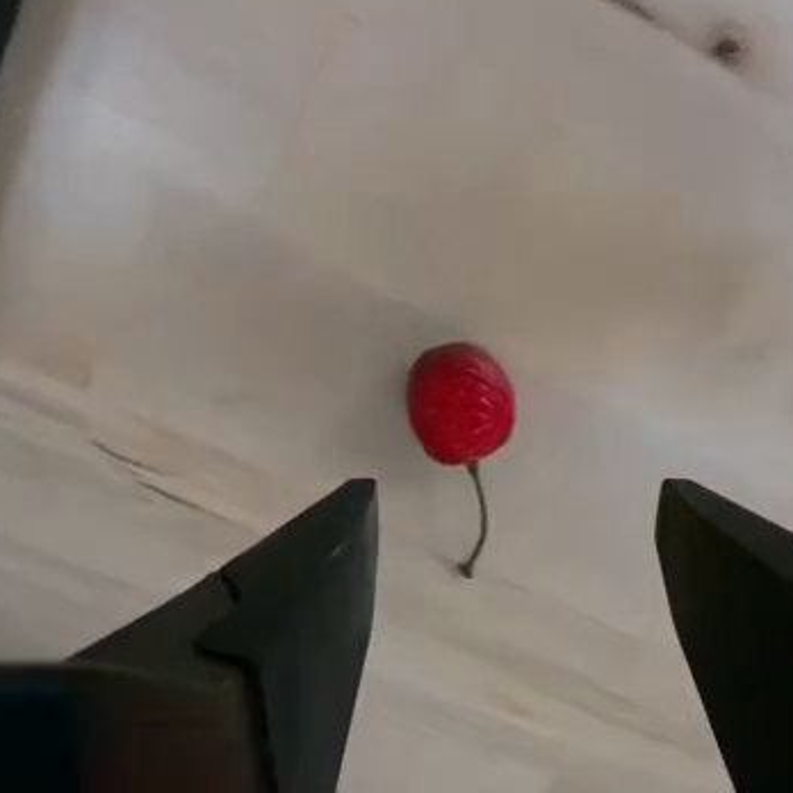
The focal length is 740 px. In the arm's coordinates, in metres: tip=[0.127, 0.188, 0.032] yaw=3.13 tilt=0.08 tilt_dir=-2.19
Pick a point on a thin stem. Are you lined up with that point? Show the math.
Thin stem: at (468, 575)
Where the gripper would land: (510, 438)
Error right in the picture ≈ -0.008 m
Error up in the picture ≈ -0.039 m
Picture right, in the arm's axes = (cos(yaw), sin(yaw)) = (cos(3.13), sin(3.13)) = (-1.000, 0.012)
Picture up, in the arm's axes = (-sin(yaw), cos(yaw)) = (-0.012, -1.000)
Move = error right * picture right + error up * picture up = -0.008 * (-1.000, 0.012) + (-0.039) * (-0.012, -1.000) = (0.008, 0.039) m
Target = tip + move = (0.127, 0.188) + (0.008, 0.039) = (0.135, 0.227) m
Length of the move = sqrt(0.008^2 + 0.039^2) = 0.040 m
Lined up (within 0.02 m)? 0.040 >= 0.02, so no
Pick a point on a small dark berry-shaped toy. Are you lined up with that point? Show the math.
Small dark berry-shaped toy: at (463, 397)
Where the gripper would land: (510, 438)
Error right in the picture ≈ -0.009 m
Error up in the picture ≈ 0.009 m
Picture right, in the arm's axes = (cos(yaw), sin(yaw)) = (cos(3.13), sin(3.13)) = (-1.000, 0.012)
Picture up, in the arm's axes = (-sin(yaw), cos(yaw)) = (-0.012, -1.000)
Move = error right * picture right + error up * picture up = -0.009 * (-1.000, 0.012) + 0.009 * (-0.012, -1.000) = (0.009, -0.009) m
Target = tip + move = (0.127, 0.188) + (0.009, -0.009) = (0.136, 0.179) m
Length of the move = sqrt(0.009^2 + (-0.009)^2) = 0.013 m
Lined up (within 0.02 m)? 0.013 < 0.02, so yes
